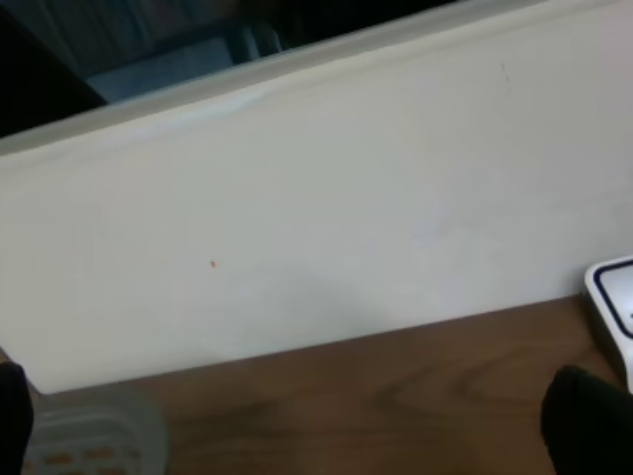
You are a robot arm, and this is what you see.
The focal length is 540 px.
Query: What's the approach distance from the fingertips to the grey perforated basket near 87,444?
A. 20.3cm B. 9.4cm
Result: A
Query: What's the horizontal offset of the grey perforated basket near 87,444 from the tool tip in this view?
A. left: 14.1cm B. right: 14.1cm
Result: A
